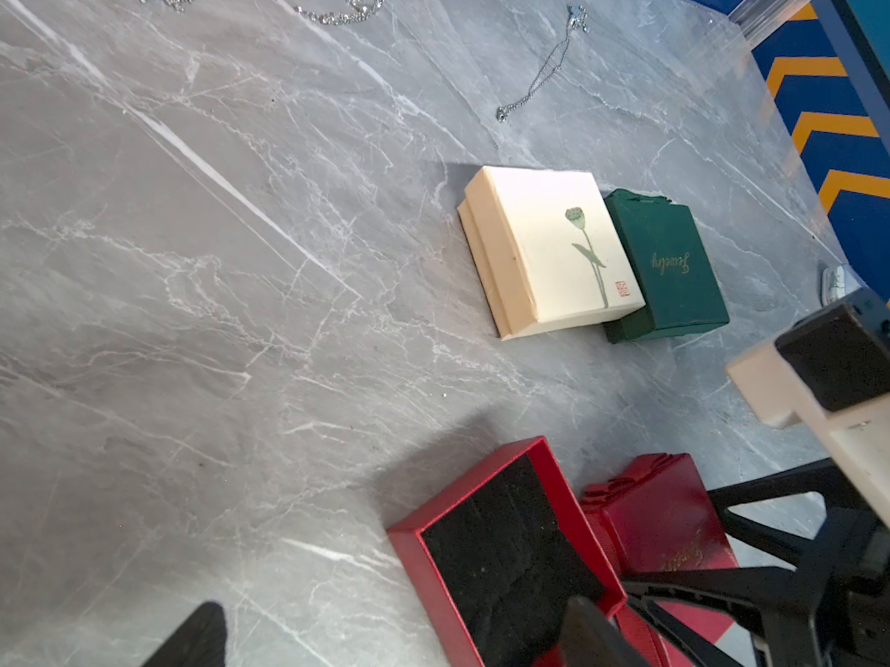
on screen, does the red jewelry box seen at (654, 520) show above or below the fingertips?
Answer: above
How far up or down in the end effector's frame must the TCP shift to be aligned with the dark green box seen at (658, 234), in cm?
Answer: up by 2.9 centimeters
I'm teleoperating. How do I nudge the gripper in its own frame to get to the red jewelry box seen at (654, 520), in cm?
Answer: right by 14.0 centimeters, down by 9.1 centimeters, forward by 12.1 centimeters
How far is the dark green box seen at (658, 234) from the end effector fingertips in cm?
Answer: ~29.9 centimeters
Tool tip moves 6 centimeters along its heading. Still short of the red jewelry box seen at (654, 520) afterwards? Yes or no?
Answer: yes
